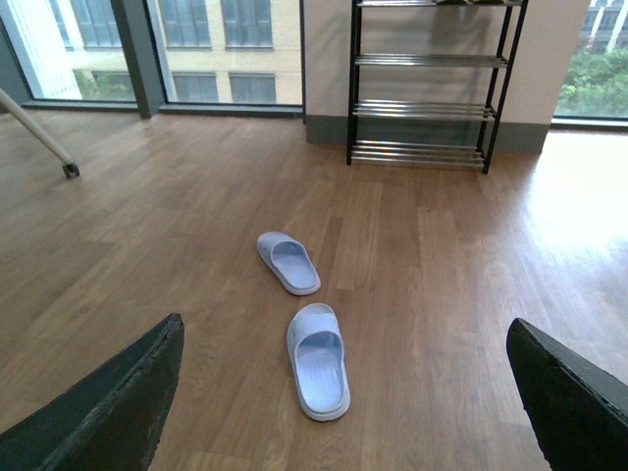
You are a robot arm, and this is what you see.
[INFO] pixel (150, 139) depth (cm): 180
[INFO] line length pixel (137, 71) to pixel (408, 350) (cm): 190
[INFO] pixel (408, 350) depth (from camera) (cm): 74
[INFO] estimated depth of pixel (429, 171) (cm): 146
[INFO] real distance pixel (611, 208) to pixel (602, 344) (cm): 66
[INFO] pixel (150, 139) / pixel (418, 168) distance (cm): 121
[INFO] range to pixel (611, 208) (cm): 120
